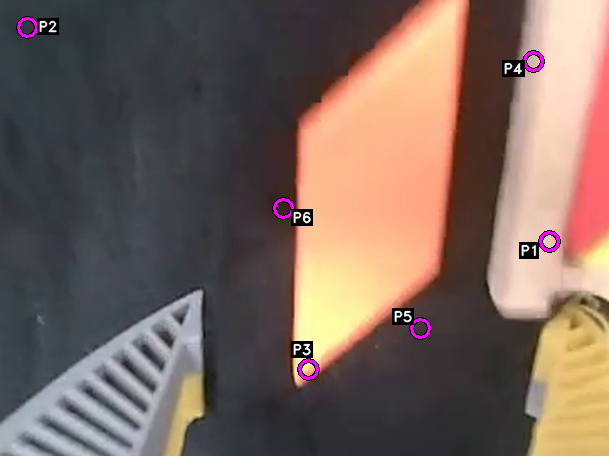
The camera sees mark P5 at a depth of 5.8 in.
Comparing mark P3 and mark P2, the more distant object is mark P3.
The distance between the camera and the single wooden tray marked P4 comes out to 5.0 in.
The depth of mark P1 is 5.5 in.
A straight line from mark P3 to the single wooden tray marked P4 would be 2.7 in long.
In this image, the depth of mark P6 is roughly 5.3 in.
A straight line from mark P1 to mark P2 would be 3.8 in long.
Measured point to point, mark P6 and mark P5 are 1.4 in apart.
